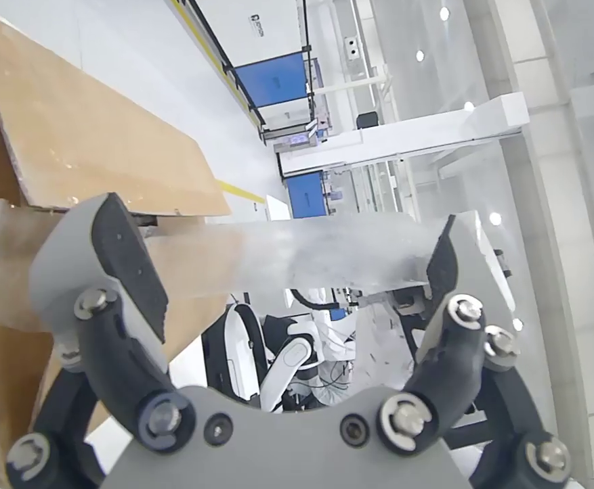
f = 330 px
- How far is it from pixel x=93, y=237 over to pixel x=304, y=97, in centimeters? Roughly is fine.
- 597cm
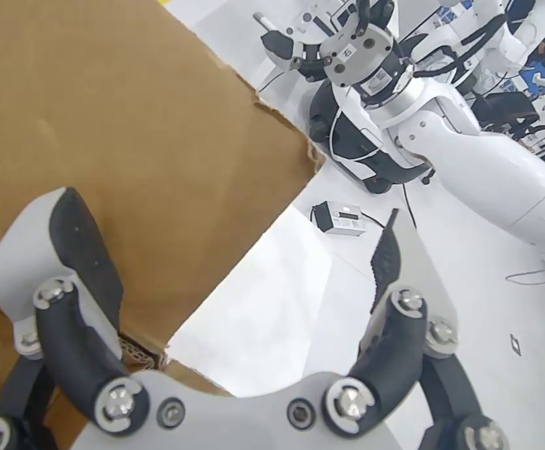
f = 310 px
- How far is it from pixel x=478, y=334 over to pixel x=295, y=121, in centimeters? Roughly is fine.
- 182cm
